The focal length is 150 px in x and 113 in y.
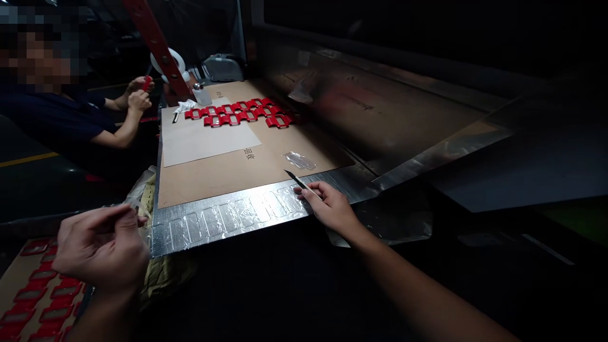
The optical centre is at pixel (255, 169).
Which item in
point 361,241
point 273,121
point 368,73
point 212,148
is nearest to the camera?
point 361,241

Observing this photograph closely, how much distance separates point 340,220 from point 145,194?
1.771 feet

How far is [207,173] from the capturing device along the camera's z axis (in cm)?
43.3

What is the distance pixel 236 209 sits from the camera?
1.166ft

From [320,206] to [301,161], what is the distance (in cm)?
20.3

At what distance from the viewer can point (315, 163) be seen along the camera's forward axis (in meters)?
0.43

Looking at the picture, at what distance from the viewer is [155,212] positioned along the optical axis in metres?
0.38

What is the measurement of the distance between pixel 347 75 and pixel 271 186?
1.291 ft

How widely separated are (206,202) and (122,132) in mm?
562

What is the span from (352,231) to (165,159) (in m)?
0.53

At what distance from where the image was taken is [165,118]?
24.70 inches

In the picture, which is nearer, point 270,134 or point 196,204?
point 196,204

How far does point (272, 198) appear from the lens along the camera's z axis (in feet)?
1.20

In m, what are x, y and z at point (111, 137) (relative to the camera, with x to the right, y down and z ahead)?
(-0.558, -0.163, 0.581)

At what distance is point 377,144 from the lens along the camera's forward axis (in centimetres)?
35.1

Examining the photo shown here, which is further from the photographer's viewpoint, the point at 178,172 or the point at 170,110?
the point at 170,110

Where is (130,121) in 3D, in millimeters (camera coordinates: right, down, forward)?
(-509, -261, 613)

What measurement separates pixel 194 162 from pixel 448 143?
0.53 meters

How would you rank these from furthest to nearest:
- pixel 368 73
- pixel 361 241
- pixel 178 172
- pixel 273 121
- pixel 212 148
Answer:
1. pixel 273 121
2. pixel 212 148
3. pixel 178 172
4. pixel 368 73
5. pixel 361 241

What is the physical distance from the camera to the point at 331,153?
45.1 cm

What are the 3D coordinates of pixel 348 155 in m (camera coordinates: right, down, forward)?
(0.276, -0.057, 0.441)

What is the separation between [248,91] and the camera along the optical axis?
2.422 ft
